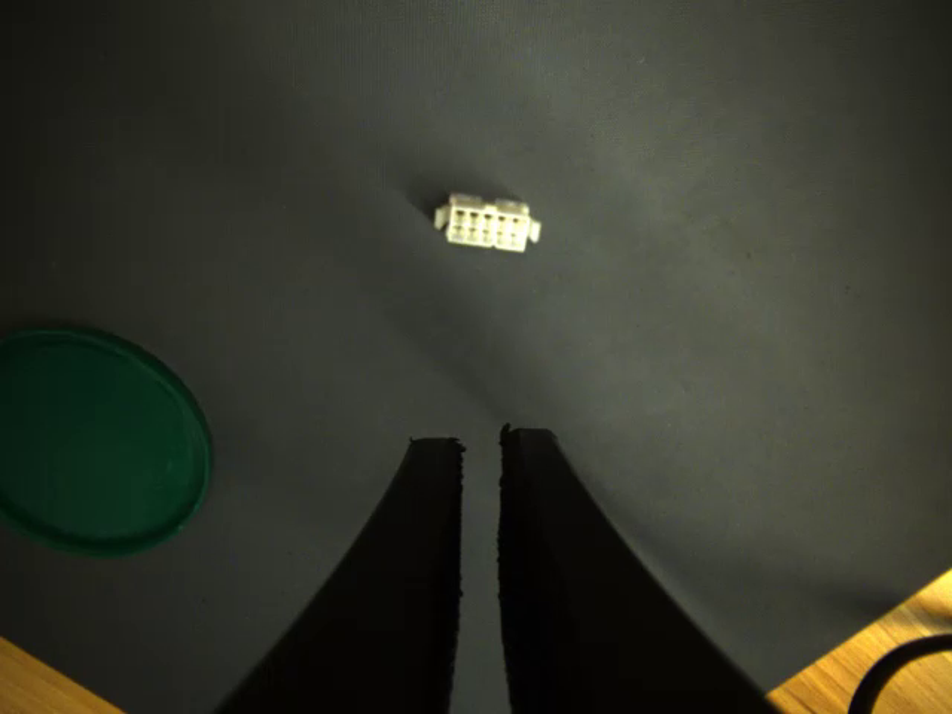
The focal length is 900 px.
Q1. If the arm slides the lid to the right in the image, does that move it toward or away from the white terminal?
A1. toward

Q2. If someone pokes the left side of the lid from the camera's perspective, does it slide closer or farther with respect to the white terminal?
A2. closer

